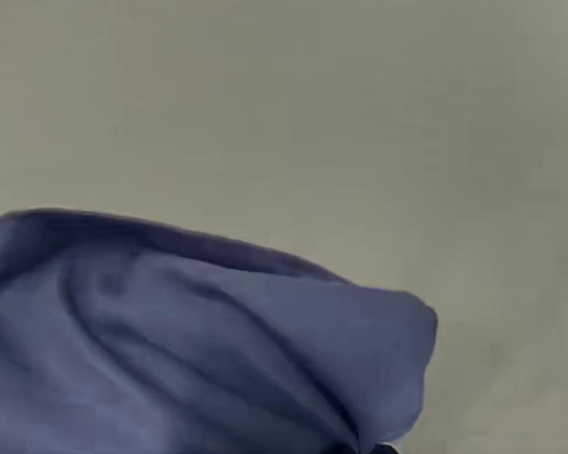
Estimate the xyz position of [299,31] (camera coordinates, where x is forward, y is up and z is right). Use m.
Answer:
(0.239, 0.128, 0.006)

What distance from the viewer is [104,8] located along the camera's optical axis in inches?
10.85

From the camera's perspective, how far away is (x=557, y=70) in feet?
0.681

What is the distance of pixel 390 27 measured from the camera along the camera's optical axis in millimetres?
230

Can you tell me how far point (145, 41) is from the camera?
26.1cm

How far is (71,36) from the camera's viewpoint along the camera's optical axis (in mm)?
274

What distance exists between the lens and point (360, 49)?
0.751ft

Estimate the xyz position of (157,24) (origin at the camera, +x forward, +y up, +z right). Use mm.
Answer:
(262, 149, -98)

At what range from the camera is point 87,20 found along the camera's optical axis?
10.82 inches

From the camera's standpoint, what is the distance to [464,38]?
22.3cm

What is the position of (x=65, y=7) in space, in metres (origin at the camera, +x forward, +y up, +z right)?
(0.285, 0.194, -0.198)

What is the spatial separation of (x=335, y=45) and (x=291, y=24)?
0.115ft

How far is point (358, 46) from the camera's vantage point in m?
0.230

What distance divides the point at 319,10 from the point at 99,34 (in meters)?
0.170
